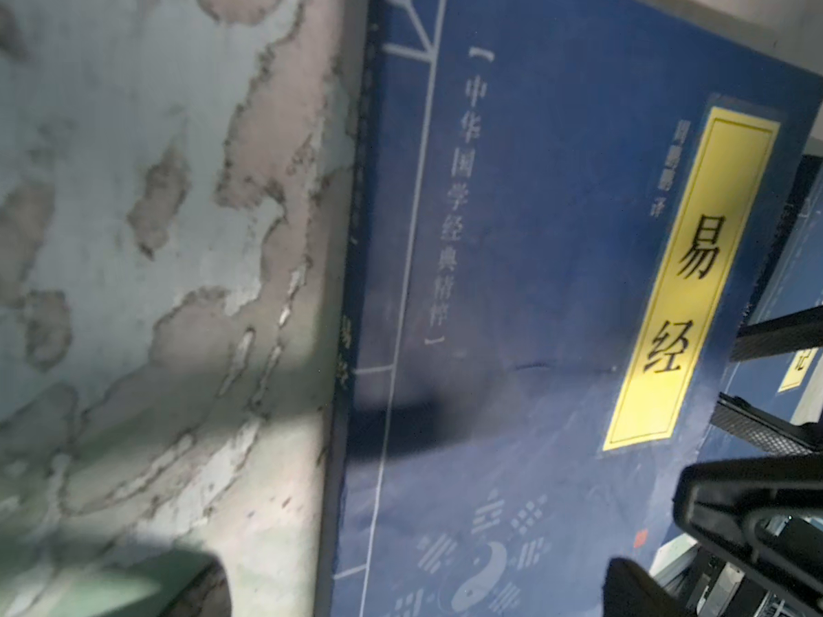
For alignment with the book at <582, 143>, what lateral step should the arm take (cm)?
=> Right: 3.3 cm
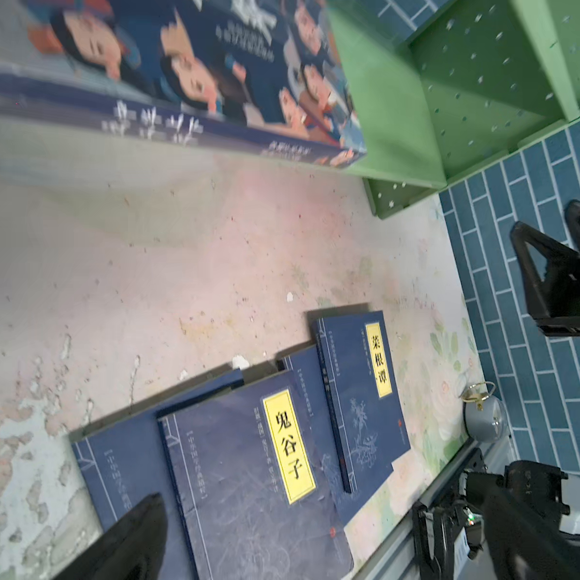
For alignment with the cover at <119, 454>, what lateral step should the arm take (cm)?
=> Left: 14.0 cm
